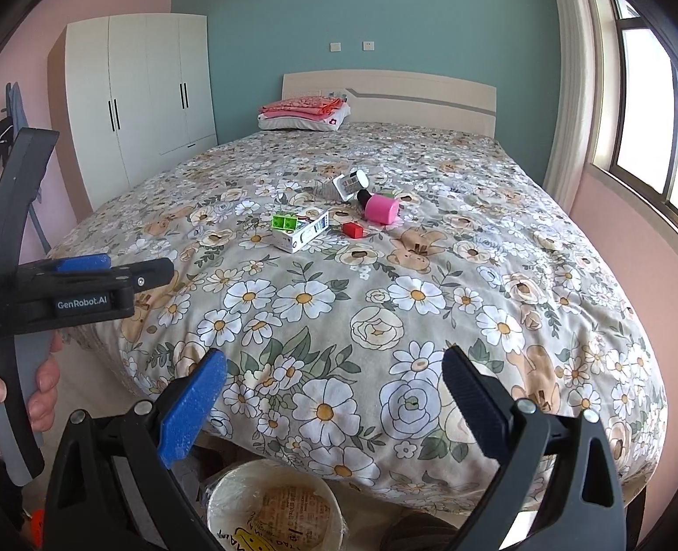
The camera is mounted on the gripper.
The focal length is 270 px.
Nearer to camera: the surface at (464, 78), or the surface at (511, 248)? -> Depth-wise, of the surface at (464, 78) and the surface at (511, 248), the nearer is the surface at (511, 248).
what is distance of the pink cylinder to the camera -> The pink cylinder lies at roughly 545mm from the camera.
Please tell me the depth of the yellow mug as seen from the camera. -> I don't see a yellow mug.
